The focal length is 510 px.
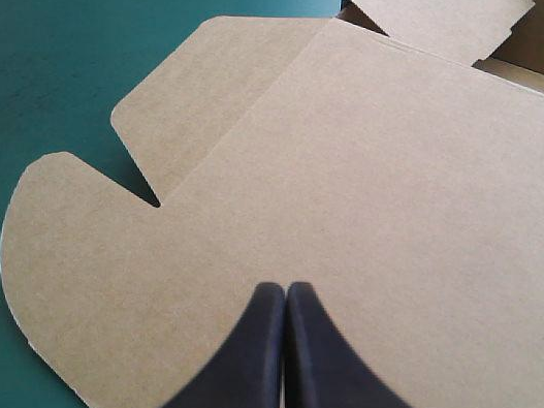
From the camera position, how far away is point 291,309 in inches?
4.08

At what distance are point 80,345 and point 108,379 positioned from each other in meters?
0.026

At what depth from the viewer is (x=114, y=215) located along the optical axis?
1.020ft

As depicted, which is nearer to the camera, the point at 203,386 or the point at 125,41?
the point at 203,386

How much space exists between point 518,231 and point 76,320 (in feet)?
0.775

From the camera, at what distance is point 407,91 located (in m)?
0.315

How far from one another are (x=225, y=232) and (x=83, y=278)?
85 millimetres

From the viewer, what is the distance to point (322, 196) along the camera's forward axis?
289 millimetres

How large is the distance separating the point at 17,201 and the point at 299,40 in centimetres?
21.9

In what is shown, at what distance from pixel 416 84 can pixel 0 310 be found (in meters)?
0.280

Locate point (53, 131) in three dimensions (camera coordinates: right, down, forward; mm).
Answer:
(-173, -57, 405)

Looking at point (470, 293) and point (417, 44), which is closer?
point (470, 293)

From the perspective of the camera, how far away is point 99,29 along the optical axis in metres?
0.521

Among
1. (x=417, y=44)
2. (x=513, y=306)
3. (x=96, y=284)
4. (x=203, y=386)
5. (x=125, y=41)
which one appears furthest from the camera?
(x=125, y=41)

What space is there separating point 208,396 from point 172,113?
0.303 meters

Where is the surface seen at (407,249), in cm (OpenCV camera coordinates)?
(7.0, 2.3, 26.4)

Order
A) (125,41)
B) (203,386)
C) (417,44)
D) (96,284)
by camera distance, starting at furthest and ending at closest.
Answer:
(125,41) → (417,44) → (96,284) → (203,386)

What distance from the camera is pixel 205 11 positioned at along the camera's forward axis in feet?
1.814

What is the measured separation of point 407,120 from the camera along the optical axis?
0.304m

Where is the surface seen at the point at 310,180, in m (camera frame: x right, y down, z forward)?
(0.022, -0.014, 0.296)

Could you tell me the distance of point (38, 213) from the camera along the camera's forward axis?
326mm

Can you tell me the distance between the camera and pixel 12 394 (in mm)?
261

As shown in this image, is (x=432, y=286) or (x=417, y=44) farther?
(x=417, y=44)
